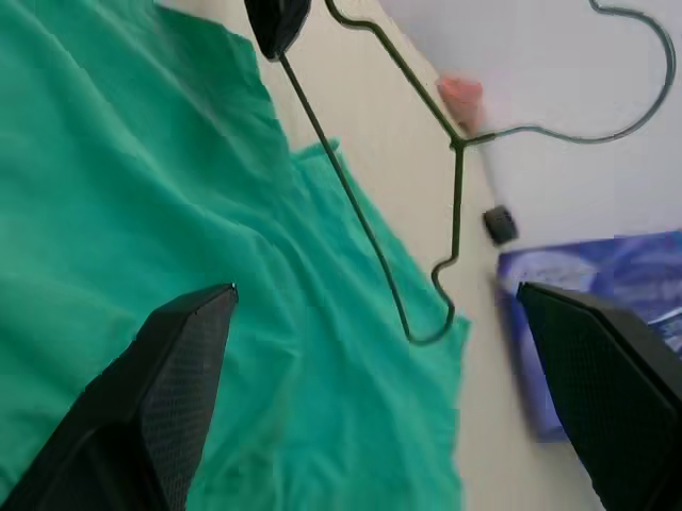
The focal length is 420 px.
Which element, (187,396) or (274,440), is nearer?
(187,396)

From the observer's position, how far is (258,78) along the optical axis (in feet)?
1.040

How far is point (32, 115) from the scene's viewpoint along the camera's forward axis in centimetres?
18.2

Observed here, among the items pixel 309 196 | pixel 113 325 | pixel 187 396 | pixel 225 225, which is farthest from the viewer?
pixel 309 196

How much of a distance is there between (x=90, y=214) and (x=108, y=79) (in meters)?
0.079

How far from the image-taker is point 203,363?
0.081 m

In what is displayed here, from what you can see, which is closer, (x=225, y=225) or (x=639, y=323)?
(x=639, y=323)

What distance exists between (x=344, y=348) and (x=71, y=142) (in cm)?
19.3

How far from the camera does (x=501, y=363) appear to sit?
528 millimetres

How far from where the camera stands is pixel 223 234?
214mm

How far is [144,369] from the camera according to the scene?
0.209 ft

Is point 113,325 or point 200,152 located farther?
point 200,152

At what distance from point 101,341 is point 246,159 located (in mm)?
158

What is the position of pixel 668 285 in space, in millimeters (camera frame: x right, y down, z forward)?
(387, 35, 482)

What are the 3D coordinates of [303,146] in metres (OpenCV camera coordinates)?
(-0.027, -0.090, 0.345)

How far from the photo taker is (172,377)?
0.220 ft

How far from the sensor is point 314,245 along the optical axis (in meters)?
0.303

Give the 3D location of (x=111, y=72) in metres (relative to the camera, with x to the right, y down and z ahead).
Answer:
(-0.118, -0.096, 0.218)

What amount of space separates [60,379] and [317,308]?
158mm

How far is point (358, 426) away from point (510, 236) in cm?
52.9

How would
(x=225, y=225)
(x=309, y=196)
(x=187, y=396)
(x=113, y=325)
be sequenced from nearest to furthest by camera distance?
(x=187, y=396) → (x=113, y=325) → (x=225, y=225) → (x=309, y=196)

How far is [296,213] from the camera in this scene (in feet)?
0.980
